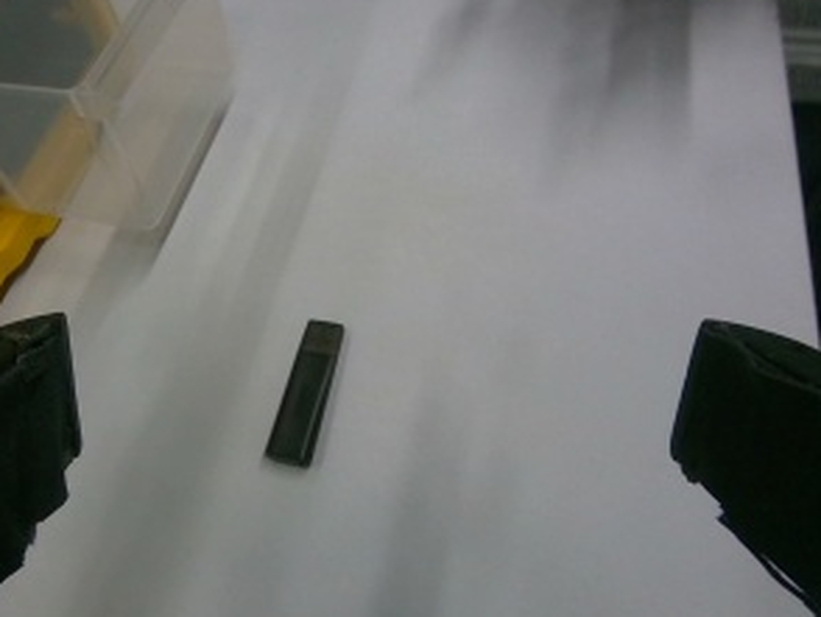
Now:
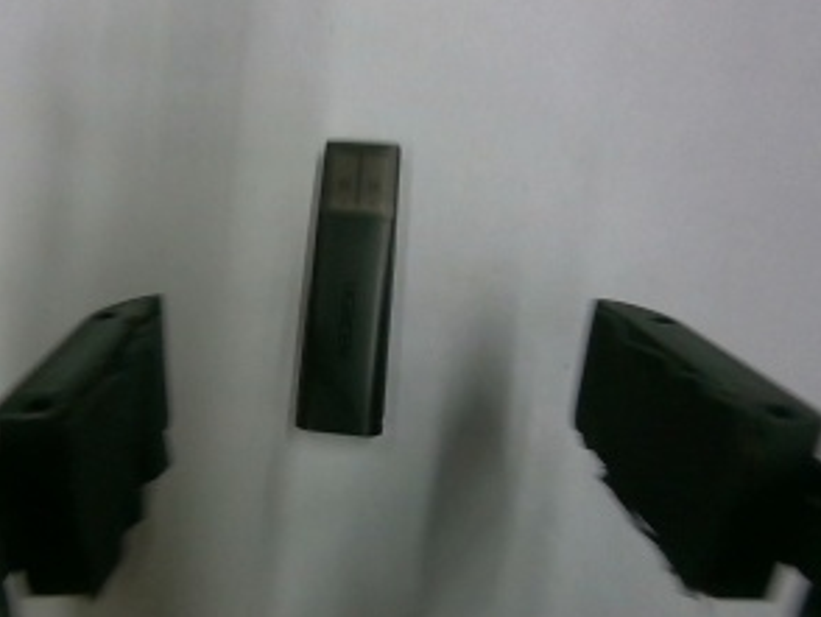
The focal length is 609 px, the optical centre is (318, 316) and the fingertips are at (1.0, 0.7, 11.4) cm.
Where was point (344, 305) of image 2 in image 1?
[302, 393]
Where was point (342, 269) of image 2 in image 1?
[304, 376]
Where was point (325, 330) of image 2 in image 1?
[290, 404]
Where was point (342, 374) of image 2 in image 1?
[294, 426]
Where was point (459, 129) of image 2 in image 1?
[376, 324]
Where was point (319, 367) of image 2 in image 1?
[283, 421]
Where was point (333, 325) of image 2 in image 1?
[294, 401]
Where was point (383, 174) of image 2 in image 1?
[334, 337]
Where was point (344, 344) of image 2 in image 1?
[298, 410]
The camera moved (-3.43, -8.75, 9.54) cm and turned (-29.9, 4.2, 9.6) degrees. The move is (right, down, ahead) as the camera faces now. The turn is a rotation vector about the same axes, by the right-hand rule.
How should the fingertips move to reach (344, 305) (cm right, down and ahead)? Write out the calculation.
Same point in image 1: (302, 393)
Lens distortion: small
Without the rotation = (302, 393) rotated by (29.9, -4.2, -9.6) degrees = (239, 68)
Parallax in y = 68 - 305 = -237 px
Pixels from centre = 68 - 316 = -248 px
Depth = (focal length * move down - pixels from centre * move ahead) / parallax = (609 * (-8.75) - (-248) * 9.54) / (-237) = (-5328.75 - (-2365.92)) / (-237) = -2962.83 / (-237) = 12.5 cm
Right of the camera = (x - centre x) * depth / focal length = (344 - 318) * 12.5 / 609 = 0.5 cm
Down from the camera = (y - centre y) * depth / focal length = (305 - 316) * 12.5 / 609 = -0.2 cm
From the fingertips = (right, down, depth) - fingertips = (0.5, -0.2, 12.5) - (1.0, 0.7, 11.4) = (-0.5, -0.9, 1.1) cm
Between the fingers? maybe
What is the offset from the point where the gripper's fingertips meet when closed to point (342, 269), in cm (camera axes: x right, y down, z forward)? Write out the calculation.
Same point in image 1: (304, 376)
Lens distortion: small
Without the rotation = (304, 376) rotated by (29.9, -4.2, -9.6) degrees = (237, 48)
Parallax in y = 48 - 269 = -221 px
Pixels from centre = 48 - 316 = -268 px
Depth = (focal length * move down - pixels from centre * move ahead) / parallax = (609 * (-8.75) - (-268) * 9.54) / (-221) = (-5328.75 - (-2556.72)) / (-221) = -2772.03 / (-221) = 12.5 cm
Right of the camera = (x - centre x) * depth / focal length = (342 - 318) * 12.5 / 609 = 0.5 cm
Down from the camera = (y - centre y) * depth / focal length = (269 - 316) * 12.5 / 609 = -1.0 cm
From the fingertips = (right, down, depth) - fingertips = (0.5, -1.0, 12.5) - (1.0, 0.7, 11.4) = (-0.5, -1.7, 1.1) cm
Between the fingers? no
